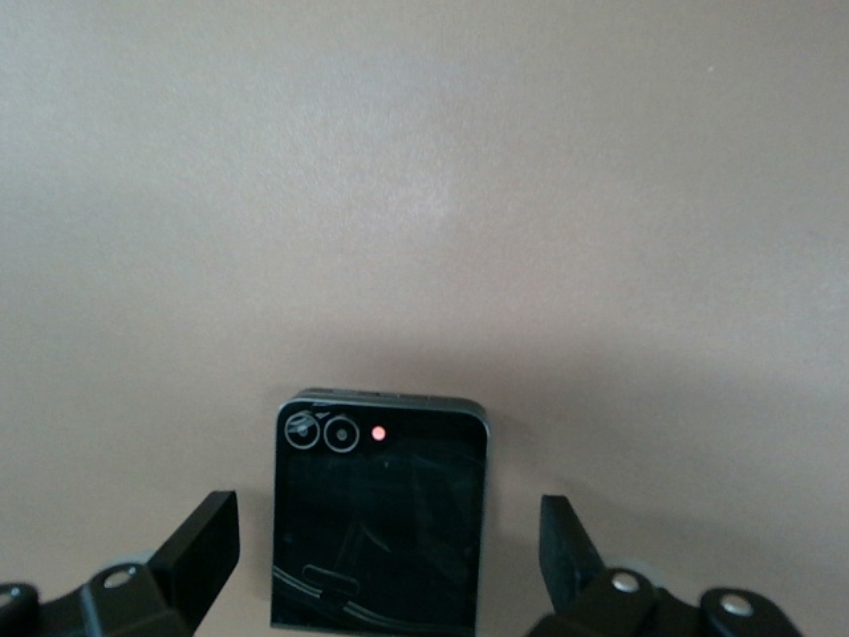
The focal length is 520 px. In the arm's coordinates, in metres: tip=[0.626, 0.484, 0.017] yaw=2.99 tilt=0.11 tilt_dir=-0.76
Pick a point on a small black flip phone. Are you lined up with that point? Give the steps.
Small black flip phone: at (378, 511)
Spot straight below the gripper: (397, 498)
Error right in the image: about -0.006 m
Error up in the image: about -0.005 m
Image right, in the arm's axes = (cos(yaw), sin(yaw)) = (cos(2.99), sin(2.99)) = (-0.989, 0.151)
Image up, in the arm's axes = (-sin(yaw), cos(yaw)) = (-0.151, -0.989)
Move = error right * image right + error up * image up = -0.006 * (-0.989, 0.151) + (-0.005) * (-0.151, -0.989) = (0.007, 0.004) m
Goal = tip + move = (0.626, 0.484) + (0.007, 0.004) = (0.633, 0.488) m
Distance to move = sqrt(0.007^2 + 0.004^2) = 0.008 m
Lined up (within 0.02 m)? 0.008 < 0.02, so yes
